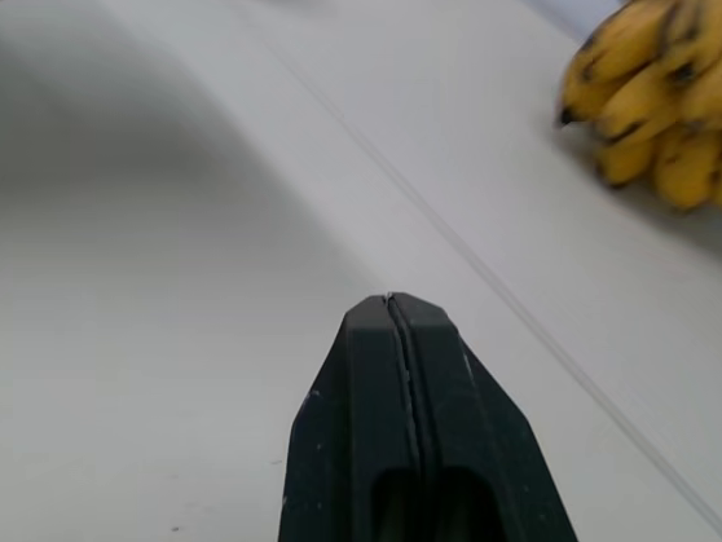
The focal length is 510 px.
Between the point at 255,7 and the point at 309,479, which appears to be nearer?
the point at 309,479

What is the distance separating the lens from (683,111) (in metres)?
0.297

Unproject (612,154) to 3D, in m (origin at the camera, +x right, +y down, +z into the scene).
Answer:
(0.167, -0.077, 0.340)

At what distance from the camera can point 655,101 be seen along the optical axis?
0.997ft

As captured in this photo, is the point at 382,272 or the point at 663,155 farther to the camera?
the point at 663,155

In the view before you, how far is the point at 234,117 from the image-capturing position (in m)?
0.266

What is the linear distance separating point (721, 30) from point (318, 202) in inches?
9.50

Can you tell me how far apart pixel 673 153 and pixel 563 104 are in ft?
0.246

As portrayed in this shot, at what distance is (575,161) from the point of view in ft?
1.289

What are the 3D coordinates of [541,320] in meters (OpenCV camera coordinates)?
(0.093, 0.025, 0.265)

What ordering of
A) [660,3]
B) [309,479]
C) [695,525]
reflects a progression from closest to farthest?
1. [309,479]
2. [695,525]
3. [660,3]

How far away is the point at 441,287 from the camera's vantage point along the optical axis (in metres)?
0.250

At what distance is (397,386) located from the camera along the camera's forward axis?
6.6 cm

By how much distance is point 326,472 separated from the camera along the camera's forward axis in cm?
5.8

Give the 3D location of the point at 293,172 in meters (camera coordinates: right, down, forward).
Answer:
(-0.034, -0.050, 0.257)

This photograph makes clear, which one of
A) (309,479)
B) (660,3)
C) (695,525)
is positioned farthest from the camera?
(660,3)

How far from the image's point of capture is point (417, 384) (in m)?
0.067

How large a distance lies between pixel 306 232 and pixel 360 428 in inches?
7.08

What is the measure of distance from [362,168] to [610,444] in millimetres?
183

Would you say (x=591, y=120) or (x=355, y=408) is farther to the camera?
(x=591, y=120)

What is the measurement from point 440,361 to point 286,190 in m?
0.190

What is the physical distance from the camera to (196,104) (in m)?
0.260

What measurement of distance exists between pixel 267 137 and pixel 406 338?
0.709 ft
